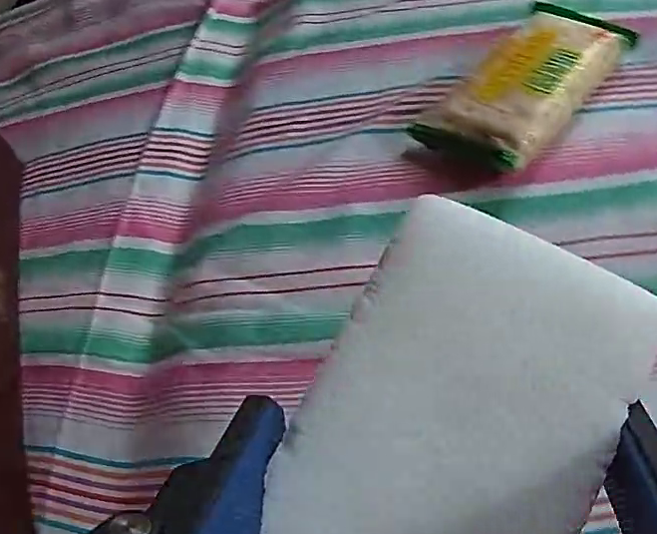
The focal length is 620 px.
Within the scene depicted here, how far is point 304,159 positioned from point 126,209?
0.322 ft

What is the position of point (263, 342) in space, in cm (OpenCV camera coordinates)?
(-2.5, 2.9, 23.5)

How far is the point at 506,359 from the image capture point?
0.106 meters

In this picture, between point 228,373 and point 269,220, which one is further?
point 269,220

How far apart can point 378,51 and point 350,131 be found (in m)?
0.062

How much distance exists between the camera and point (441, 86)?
284mm

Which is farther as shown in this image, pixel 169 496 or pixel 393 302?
pixel 393 302

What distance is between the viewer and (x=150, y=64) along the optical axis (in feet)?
1.249

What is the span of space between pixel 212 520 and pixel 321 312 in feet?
0.500

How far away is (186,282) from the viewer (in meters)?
0.270

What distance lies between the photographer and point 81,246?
1.001 feet

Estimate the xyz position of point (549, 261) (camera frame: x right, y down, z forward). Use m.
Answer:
(0.042, -0.001, 0.111)

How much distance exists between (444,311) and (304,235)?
0.501ft

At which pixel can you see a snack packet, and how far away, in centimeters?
(527, 90), 24.2 centimeters

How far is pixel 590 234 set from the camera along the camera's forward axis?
219 millimetres

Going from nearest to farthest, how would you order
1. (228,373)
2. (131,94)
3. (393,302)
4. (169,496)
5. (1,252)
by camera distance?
(169,496) → (393,302) → (228,373) → (1,252) → (131,94)

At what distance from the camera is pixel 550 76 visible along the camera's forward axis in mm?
243

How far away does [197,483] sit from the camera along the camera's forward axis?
93 millimetres

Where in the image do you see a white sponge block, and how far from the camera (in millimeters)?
(463, 444), 102 millimeters
